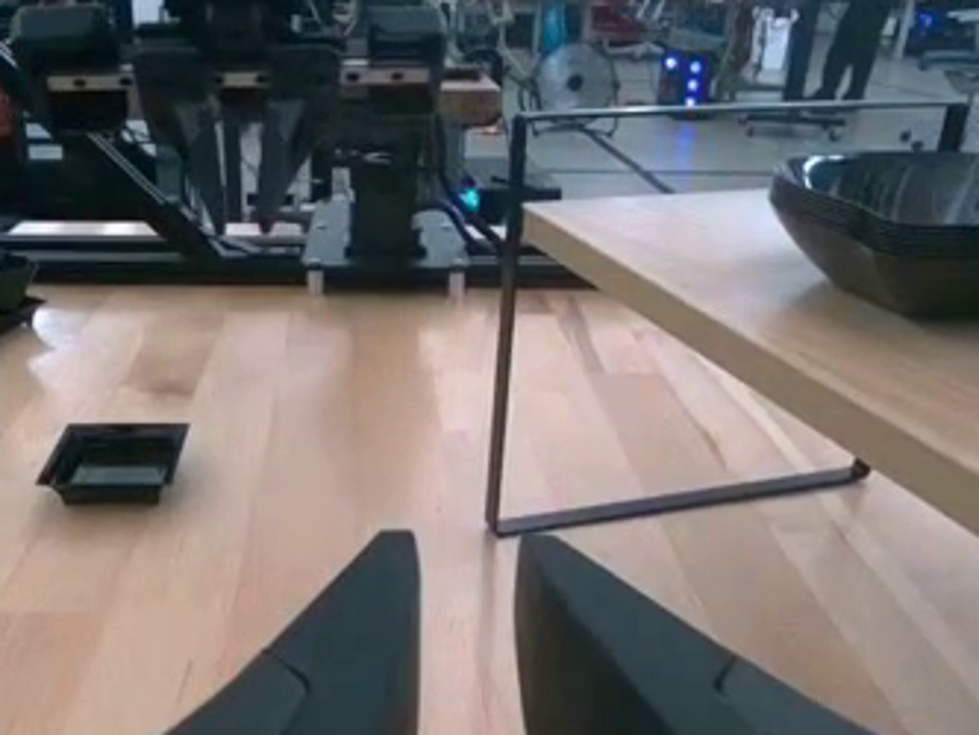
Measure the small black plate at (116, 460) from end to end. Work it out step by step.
Physical size ≈ 6.6 cm
Edge pixels: (48, 464), (174, 464)
Size in pixels = 174 − 48 = 126 px
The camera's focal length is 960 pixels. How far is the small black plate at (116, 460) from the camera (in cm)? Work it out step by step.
Distance from the camera = focal length × physical size ÷ size in pixels = 960 × 6.6 ÷ 126 = 50.3 cm
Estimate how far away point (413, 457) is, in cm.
54.0
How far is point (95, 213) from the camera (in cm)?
91.2
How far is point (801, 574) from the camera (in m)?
0.441
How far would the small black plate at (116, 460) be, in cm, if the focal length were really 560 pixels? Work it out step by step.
Distance from the camera = focal length × physical size ÷ size in pixels = 560 × 6.6 ÷ 126 = 29.3 cm
